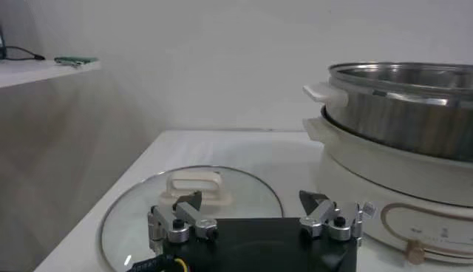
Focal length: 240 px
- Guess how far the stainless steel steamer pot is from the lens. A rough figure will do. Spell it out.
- Twenty-four centimetres.
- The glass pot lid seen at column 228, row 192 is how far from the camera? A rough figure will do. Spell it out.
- Forty-five centimetres.
